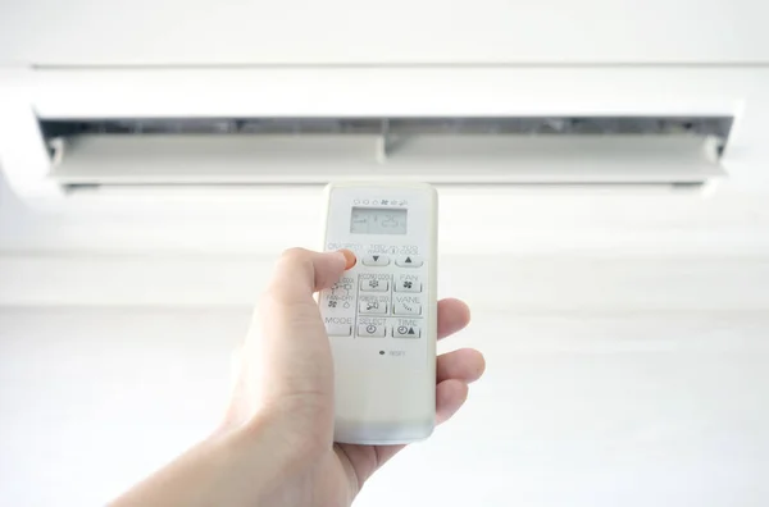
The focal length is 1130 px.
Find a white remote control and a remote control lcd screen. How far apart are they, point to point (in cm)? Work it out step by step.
White remote control: pixel (382, 311), depth ≈ 68.6 cm
Remote control lcd screen: pixel (378, 220), depth ≈ 71.5 cm
Difference across the image ≈ 5.6 cm
Depth difference = 71.5 - 68.6 = 2.9 cm
Distance = √(difference across the image² + depth difference²) = √(5.6² + 2.9²) = 6.3 cm
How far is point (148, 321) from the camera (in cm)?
89.0
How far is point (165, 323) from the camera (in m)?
0.890
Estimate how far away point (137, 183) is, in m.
0.848
